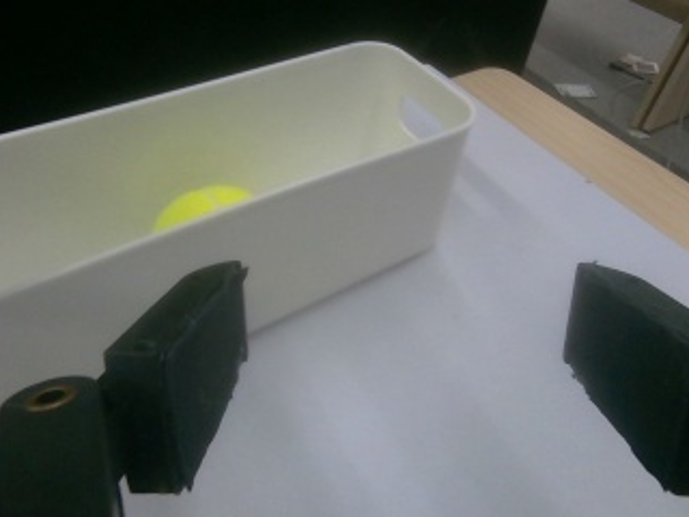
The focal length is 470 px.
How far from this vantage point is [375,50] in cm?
27.6

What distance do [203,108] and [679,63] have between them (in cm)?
163.2

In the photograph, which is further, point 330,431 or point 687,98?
point 687,98

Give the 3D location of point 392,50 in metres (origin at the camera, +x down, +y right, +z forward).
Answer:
(-0.122, 0.029, 0.273)

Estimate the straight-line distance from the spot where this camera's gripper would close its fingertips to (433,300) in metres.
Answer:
0.165

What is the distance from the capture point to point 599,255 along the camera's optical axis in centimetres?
29.5

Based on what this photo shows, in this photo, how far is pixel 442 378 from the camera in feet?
0.785

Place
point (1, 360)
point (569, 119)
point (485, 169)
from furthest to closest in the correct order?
point (569, 119)
point (485, 169)
point (1, 360)

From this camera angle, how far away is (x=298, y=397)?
23.3 centimetres

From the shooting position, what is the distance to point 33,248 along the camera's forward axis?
9.64 inches

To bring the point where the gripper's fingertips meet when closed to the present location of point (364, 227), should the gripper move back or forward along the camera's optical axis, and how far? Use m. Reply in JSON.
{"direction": "forward", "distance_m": 0.126}

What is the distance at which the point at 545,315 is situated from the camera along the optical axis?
264 millimetres

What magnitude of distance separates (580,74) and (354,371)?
77.60 inches

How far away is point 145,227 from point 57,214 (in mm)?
43

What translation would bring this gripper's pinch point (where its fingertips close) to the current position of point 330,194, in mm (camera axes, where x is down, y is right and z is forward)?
(-34, -20, 95)

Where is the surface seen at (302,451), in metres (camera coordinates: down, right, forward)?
(0.089, -0.019, 0.216)

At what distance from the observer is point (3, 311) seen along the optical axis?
0.161 metres

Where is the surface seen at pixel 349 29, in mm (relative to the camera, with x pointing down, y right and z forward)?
(-593, 15, 1206)

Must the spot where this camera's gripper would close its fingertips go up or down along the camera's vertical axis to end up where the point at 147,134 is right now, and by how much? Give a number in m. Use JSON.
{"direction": "up", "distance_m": 0.069}

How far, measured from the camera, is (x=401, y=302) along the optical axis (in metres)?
0.270

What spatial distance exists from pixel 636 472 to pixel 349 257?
0.170m

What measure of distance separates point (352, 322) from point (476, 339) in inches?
2.73

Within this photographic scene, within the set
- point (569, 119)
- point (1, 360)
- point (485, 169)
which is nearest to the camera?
point (1, 360)

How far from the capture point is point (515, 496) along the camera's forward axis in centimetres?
20.3

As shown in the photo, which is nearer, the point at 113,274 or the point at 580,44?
the point at 113,274

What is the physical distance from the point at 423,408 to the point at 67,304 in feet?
0.526

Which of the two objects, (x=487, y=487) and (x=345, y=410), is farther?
(x=345, y=410)
